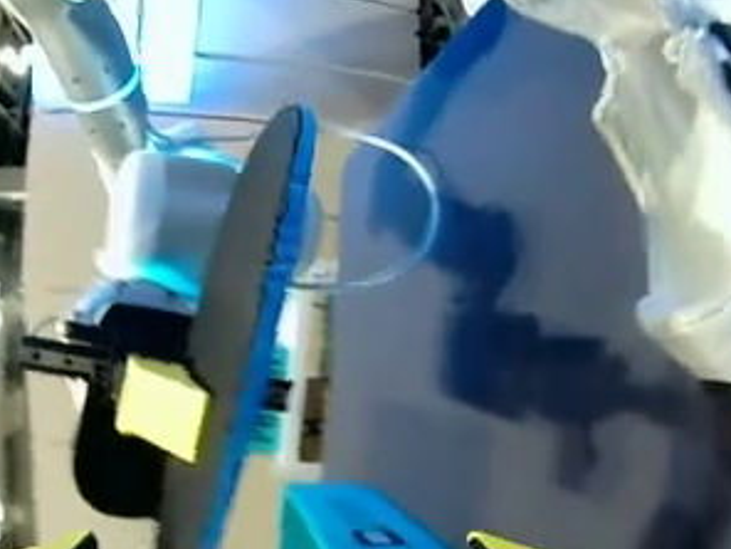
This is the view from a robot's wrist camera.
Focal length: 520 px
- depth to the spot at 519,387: 46.7 cm
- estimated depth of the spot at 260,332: 10.8 cm
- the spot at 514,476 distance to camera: 44.5 cm
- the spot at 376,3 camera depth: 251.3 cm
